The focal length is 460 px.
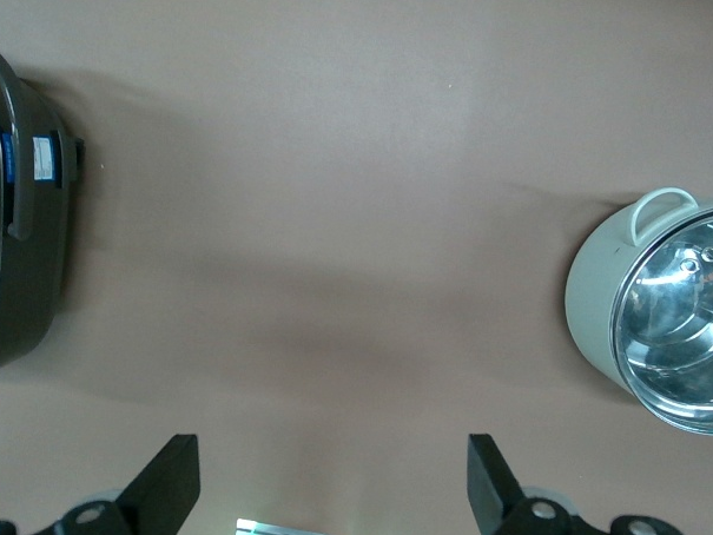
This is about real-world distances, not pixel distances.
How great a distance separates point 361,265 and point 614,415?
41.3 centimetres

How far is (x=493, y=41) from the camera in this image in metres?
0.534

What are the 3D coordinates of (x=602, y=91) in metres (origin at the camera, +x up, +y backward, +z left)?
(0.212, -0.544, -0.297)

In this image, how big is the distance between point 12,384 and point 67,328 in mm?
121

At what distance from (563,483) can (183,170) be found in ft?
2.222

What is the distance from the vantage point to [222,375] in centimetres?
62.3

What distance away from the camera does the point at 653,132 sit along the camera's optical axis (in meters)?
0.552

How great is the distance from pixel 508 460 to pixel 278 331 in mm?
373

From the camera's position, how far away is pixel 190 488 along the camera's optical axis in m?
0.144

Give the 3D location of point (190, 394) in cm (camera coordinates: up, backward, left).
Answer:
(-17.5, -63.0, 23.0)

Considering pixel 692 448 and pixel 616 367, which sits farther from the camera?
pixel 692 448

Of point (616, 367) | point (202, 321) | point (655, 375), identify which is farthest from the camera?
point (202, 321)

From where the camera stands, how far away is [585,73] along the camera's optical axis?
540 millimetres

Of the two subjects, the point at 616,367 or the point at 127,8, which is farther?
the point at 127,8

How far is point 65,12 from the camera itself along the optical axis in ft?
1.756

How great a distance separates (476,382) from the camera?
61.9 centimetres

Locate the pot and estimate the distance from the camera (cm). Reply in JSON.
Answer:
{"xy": [595, 303], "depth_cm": 50.1}

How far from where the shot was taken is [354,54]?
0.539 m
